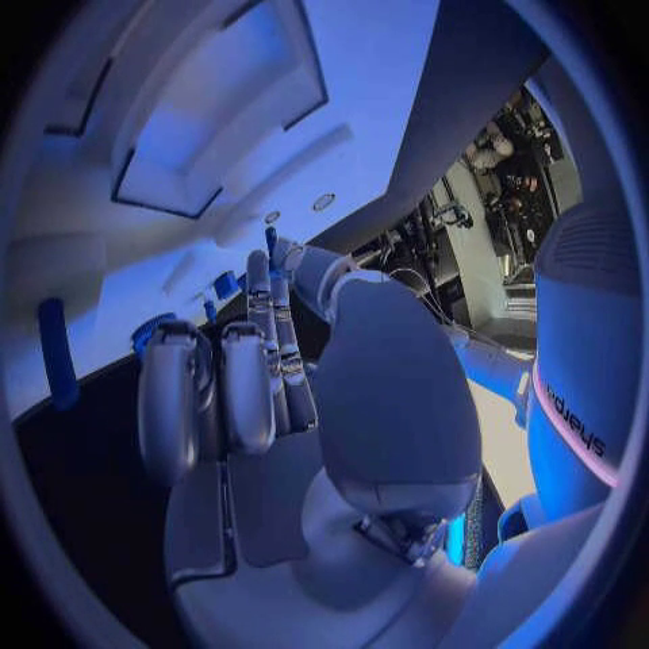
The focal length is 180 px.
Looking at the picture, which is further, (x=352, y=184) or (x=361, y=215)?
(x=361, y=215)

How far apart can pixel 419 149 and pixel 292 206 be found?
14.8cm

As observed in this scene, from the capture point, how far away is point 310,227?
0.691ft

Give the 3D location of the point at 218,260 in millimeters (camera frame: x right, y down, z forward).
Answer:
(-92, -45, 144)

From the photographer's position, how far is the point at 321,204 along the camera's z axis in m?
0.164

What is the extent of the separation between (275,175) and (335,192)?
0.270ft

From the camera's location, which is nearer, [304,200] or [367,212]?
[304,200]

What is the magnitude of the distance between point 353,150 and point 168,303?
0.205 metres

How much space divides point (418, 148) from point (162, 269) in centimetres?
24.9

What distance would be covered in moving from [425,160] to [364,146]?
0.135 metres

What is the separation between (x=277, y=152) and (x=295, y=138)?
0.036 feet

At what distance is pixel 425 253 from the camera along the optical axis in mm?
557

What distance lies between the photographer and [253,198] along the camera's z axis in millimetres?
103

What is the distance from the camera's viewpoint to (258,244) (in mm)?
167

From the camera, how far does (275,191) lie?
0.107 meters

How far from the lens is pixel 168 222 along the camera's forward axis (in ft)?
0.240

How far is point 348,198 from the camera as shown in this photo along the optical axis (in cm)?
18.5

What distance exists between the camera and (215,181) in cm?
5.7

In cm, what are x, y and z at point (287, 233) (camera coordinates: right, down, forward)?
(-3.6, -7.7, 18.5)

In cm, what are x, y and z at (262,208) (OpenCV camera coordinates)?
(-4.2, -6.6, 11.8)

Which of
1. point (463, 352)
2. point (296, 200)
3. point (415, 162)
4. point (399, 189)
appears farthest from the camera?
point (463, 352)

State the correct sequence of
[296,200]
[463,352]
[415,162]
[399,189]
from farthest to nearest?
1. [463,352]
2. [399,189]
3. [415,162]
4. [296,200]
